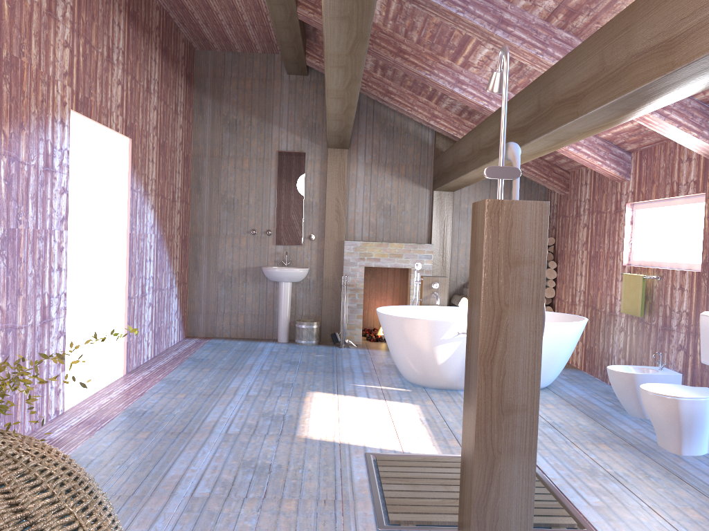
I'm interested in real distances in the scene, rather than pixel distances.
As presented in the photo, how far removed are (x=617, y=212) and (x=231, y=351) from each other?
4.31 metres

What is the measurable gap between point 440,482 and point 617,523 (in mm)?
878

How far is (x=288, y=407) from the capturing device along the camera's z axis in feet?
15.4

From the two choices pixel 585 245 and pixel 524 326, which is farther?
pixel 585 245

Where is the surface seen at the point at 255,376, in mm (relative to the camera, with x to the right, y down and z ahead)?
(-925, 1035, 5717)

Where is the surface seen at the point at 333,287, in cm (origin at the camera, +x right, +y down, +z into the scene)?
(-27, 29, 781)

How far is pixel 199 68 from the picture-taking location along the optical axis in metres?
7.74

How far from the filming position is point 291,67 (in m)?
7.44

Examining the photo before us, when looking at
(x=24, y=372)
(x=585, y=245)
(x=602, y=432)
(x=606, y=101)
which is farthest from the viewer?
(x=585, y=245)

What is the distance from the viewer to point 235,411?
4552 millimetres

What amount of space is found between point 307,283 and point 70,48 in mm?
4249

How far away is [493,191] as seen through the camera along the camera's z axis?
794cm

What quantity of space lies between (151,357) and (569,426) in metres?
4.16

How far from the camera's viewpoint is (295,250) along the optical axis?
25.8 feet

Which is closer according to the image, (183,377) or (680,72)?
(680,72)

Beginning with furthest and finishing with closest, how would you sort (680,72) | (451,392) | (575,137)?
(451,392) → (575,137) → (680,72)

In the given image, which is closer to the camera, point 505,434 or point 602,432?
point 505,434

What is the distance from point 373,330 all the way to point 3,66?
20.2 ft

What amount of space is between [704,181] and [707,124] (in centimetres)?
53

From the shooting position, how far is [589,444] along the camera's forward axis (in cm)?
409

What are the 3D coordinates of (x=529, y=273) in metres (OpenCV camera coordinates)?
(0.70, 0.03, 2.46)

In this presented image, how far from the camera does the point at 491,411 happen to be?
8.13ft

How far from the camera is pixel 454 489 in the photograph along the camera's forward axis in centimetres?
321
